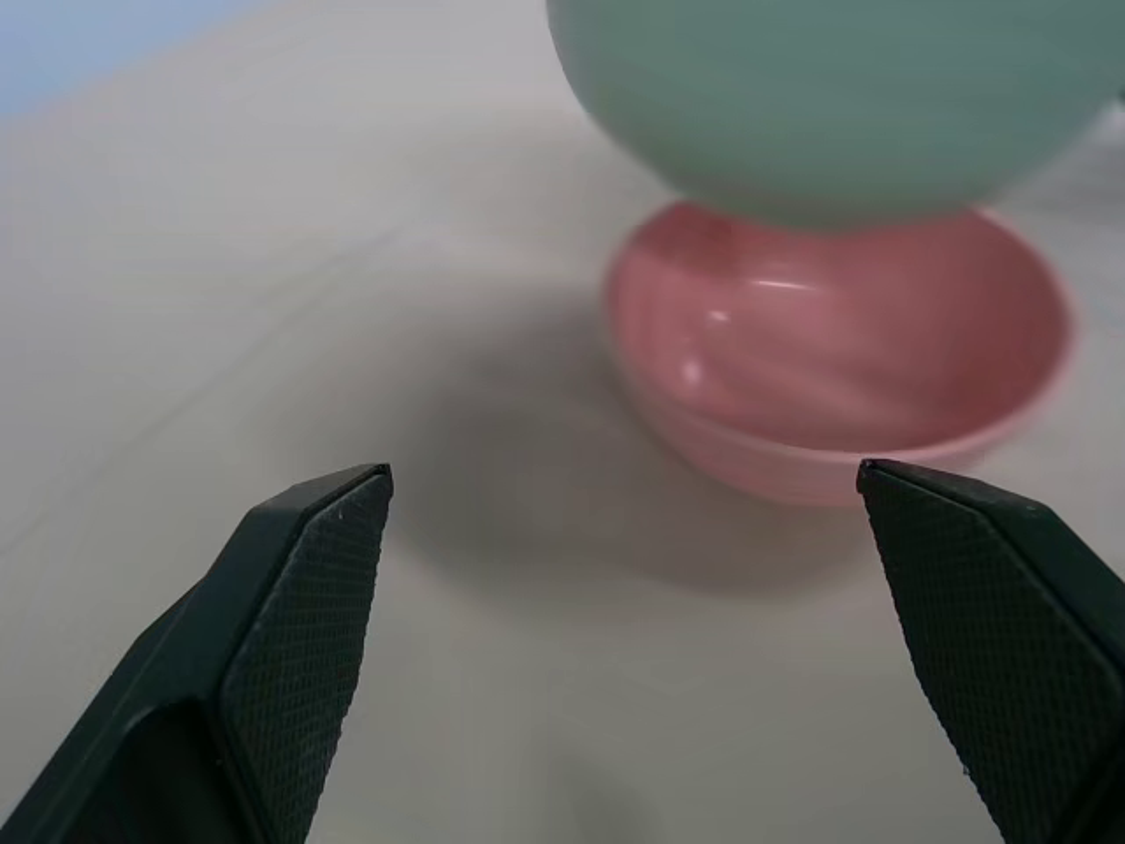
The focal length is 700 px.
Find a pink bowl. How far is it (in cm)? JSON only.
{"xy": [846, 352], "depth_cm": 25.0}
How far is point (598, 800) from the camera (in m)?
0.17
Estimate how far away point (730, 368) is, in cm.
25.1
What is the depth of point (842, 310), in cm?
26.1
